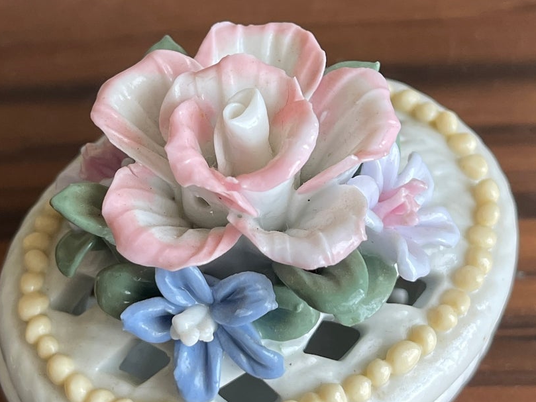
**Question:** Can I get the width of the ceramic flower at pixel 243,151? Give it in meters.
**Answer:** I'd put it at 0.047 meters.

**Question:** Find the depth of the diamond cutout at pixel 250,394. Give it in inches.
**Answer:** It's about 8.7 inches away.

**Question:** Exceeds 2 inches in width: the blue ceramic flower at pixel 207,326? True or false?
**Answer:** False

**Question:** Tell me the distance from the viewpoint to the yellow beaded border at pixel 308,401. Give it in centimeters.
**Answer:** Approximately 20.8 centimeters.

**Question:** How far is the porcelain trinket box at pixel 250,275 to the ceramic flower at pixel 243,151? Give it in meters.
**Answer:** Around 0.023 meters.

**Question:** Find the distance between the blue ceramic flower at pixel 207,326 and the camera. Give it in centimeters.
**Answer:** 20.5 centimeters.

